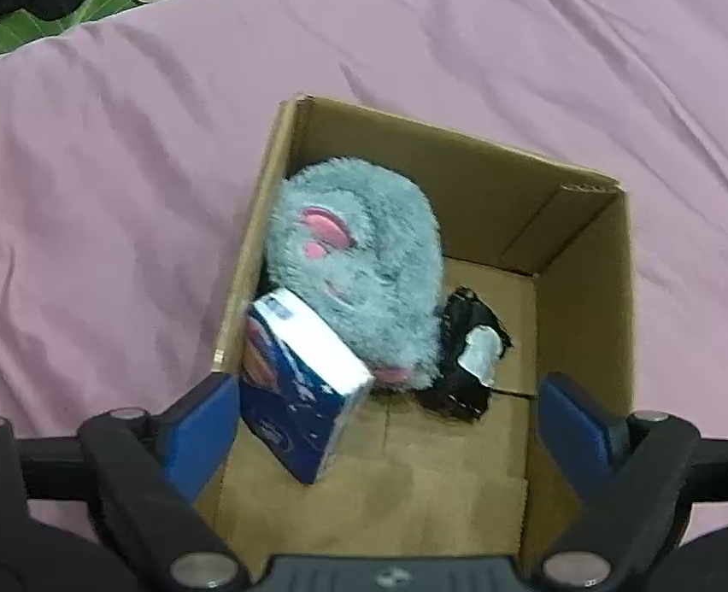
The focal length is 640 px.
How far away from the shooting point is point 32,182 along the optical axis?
0.980 feet

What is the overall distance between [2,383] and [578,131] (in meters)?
0.36

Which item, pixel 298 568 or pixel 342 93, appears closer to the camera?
pixel 298 568

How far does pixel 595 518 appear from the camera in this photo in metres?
0.07

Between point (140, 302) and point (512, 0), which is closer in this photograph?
point (140, 302)

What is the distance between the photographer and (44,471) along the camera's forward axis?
0.09m

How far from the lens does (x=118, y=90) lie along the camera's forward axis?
325 millimetres

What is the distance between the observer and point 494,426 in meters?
0.30

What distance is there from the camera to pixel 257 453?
0.891 ft

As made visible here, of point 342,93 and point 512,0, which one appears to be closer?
point 342,93

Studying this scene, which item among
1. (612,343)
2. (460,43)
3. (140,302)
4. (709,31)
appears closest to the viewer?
(612,343)

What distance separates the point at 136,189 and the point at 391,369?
164mm

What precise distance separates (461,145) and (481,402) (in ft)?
0.38

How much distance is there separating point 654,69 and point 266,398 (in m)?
0.38

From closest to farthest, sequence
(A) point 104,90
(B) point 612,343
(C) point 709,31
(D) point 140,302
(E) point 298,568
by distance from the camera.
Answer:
(E) point 298,568 → (B) point 612,343 → (D) point 140,302 → (A) point 104,90 → (C) point 709,31

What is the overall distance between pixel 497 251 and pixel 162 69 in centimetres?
21.3

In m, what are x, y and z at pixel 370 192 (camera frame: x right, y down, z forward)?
(0.003, -0.042, 0.258)

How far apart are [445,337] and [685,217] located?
214 millimetres

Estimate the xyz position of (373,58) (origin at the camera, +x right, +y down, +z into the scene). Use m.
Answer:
(0.005, -0.144, 0.369)

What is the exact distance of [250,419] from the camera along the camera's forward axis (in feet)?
0.88

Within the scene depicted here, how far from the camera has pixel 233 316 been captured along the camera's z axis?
0.21 metres

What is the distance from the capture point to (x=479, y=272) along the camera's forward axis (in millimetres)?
329

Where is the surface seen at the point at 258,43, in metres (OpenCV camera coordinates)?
(-0.065, -0.150, 0.357)
